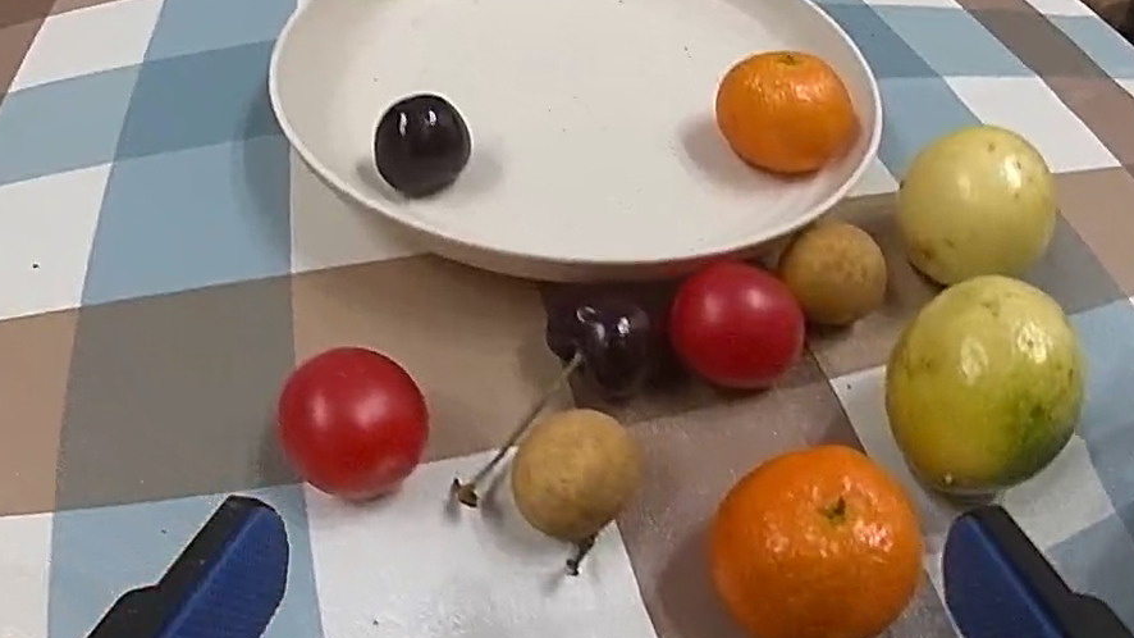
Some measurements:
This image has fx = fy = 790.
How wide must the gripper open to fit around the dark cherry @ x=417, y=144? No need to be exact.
3cm
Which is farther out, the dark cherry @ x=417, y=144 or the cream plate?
The cream plate
